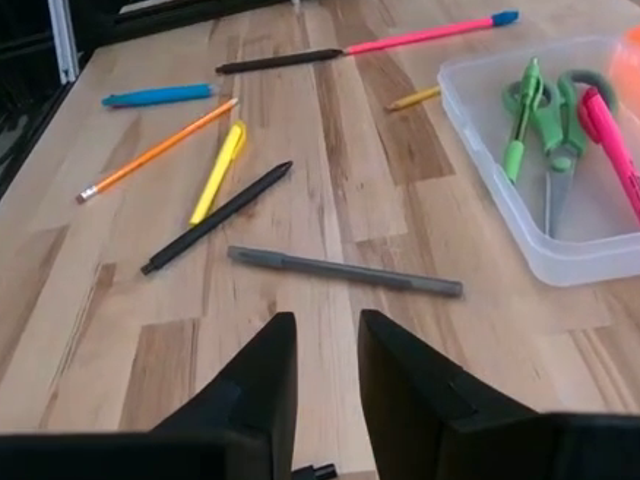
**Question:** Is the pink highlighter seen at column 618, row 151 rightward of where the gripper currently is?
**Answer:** Yep

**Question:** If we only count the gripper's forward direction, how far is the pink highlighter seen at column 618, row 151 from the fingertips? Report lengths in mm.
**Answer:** Around 197 millimetres

